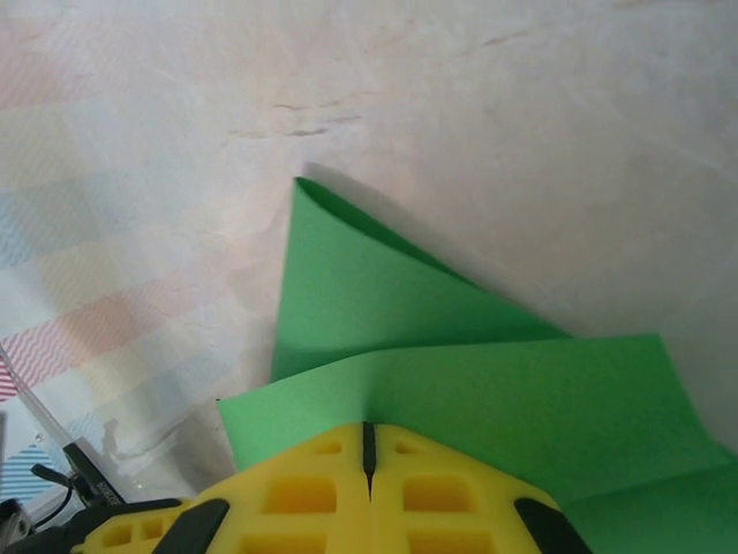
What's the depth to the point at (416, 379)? 0.081 meters
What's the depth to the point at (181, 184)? 0.115 meters
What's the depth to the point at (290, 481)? 0.071 meters
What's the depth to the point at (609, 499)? 0.067 meters
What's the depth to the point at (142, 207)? 0.134 meters
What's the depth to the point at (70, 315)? 0.244 meters
